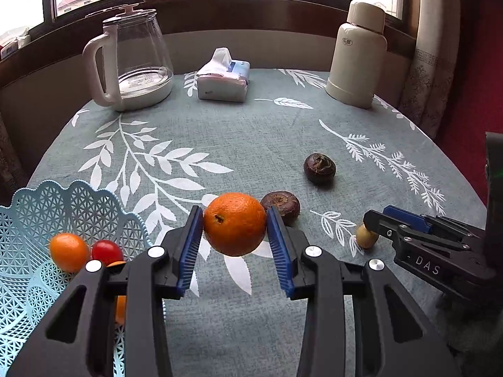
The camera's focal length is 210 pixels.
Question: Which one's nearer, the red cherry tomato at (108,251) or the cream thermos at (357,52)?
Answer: red cherry tomato

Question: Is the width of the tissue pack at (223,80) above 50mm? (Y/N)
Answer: Y

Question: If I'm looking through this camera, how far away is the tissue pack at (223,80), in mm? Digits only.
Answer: 379

